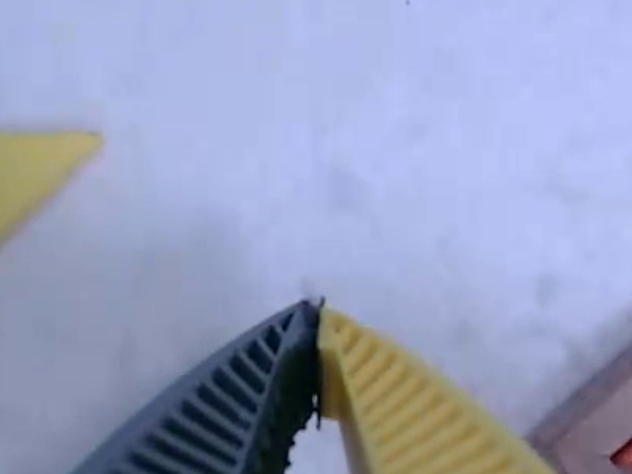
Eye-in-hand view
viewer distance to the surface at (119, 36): 15.2 cm
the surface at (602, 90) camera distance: 16.0 cm
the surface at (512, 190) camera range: 15.6 cm
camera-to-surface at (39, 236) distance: 14.8 cm
